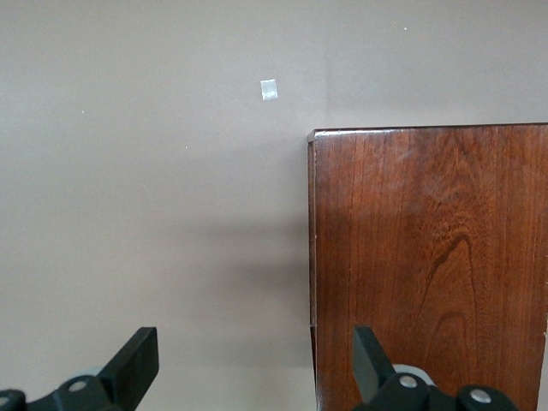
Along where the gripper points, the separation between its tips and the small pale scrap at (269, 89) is 0.388 metres.
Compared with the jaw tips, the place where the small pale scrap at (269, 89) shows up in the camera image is higher.
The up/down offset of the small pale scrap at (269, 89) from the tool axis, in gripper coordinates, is 0.221 metres up.
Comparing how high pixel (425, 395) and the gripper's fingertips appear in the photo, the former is lower.
